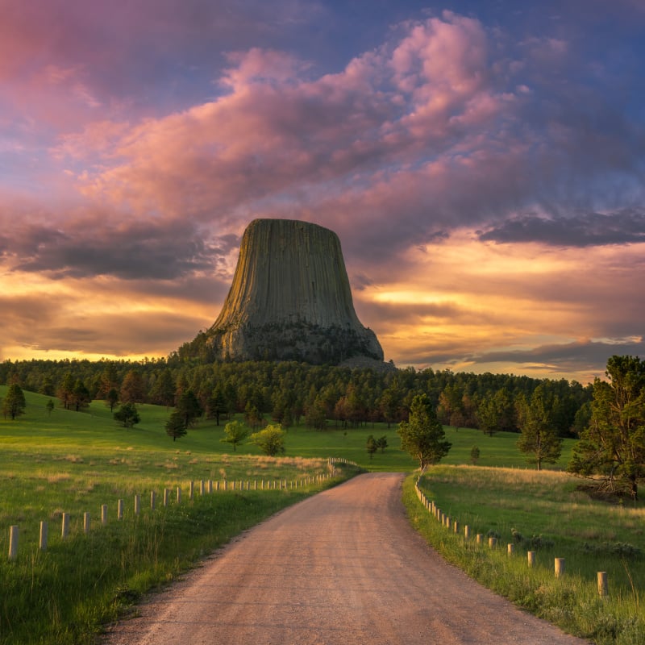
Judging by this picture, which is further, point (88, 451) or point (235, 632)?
point (88, 451)

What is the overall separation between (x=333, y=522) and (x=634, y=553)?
12.3 m

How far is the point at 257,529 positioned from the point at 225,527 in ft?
3.82

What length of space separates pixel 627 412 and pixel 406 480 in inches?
739

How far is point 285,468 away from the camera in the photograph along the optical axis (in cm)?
5919

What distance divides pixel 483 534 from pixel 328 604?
13363mm

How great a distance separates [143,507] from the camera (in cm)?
2069

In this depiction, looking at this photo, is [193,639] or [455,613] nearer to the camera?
[193,639]

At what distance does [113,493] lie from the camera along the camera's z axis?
25.5 m

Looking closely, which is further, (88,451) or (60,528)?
(88,451)

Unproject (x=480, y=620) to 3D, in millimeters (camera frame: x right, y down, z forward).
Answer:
(2588, 4891, 9281)

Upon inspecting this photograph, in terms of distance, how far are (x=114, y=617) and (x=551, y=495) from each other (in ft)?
142

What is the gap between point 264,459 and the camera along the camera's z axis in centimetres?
6838

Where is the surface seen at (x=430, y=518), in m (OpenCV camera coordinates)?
(4.50, 8.11, 23.44)

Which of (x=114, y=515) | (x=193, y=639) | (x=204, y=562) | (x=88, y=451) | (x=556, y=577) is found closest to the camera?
(x=193, y=639)

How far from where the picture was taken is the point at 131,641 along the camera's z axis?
26.9 ft

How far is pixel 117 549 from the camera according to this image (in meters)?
14.2

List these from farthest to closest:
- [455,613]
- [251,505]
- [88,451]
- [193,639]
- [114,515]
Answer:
1. [88,451]
2. [251,505]
3. [114,515]
4. [455,613]
5. [193,639]

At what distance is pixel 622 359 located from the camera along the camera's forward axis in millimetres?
48250

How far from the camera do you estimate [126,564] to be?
13.2 metres

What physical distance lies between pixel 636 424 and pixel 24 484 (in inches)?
1771

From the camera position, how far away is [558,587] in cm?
1059

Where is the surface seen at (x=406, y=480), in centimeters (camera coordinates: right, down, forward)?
(741, 1392, 4969)
